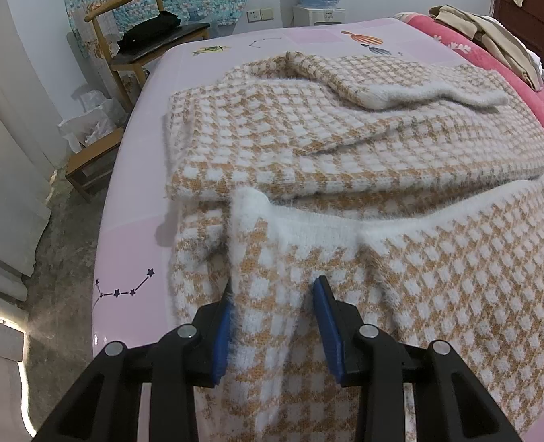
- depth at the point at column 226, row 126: 16.4 cm
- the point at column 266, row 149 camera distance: 15.1 cm
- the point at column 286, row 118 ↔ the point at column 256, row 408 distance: 17.6 cm
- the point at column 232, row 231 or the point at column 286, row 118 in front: The point at column 232, row 231
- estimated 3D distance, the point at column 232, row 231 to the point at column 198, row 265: 3.0 cm
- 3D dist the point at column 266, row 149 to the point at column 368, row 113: 8.5 cm
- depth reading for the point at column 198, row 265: 12.8 cm
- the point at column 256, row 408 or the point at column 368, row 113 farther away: The point at column 368, row 113
